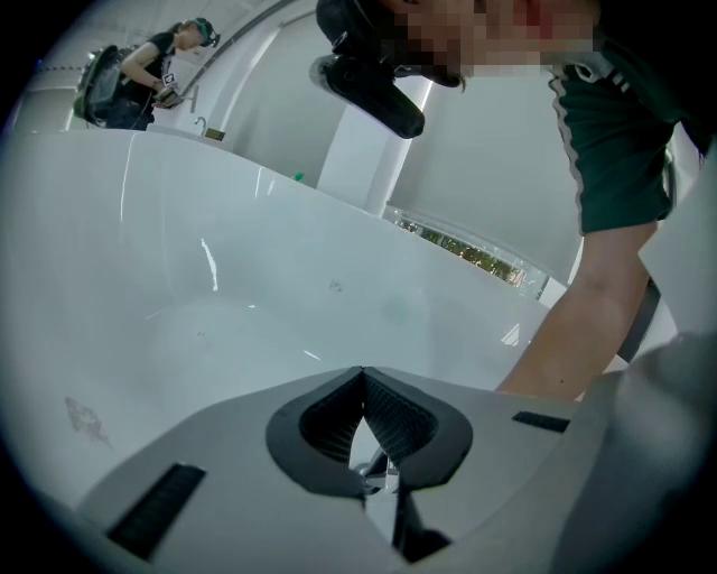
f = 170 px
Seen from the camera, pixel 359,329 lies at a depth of forty-six centimetres.
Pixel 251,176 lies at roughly fifty-three centimetres from the camera.
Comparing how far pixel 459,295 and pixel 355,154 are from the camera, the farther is pixel 355,154.
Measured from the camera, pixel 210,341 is thirty-seven centimetres away.
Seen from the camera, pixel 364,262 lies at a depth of forty-three centimetres.
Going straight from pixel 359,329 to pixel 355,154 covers fifty-five centimetres.
